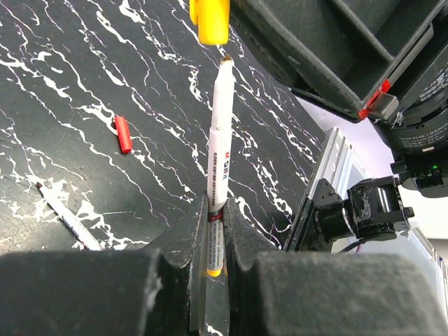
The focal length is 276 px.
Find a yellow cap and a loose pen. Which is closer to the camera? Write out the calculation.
Yellow cap: at (210, 19), depth ≈ 9.4 cm
Loose pen: at (66, 218), depth ≈ 25.0 cm
Depths: 9.4 < 25.0
Answer: yellow cap
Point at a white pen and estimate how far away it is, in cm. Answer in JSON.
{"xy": [219, 140], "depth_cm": 12.0}
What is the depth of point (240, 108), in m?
0.48
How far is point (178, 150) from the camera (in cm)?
36.4
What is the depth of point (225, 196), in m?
0.14
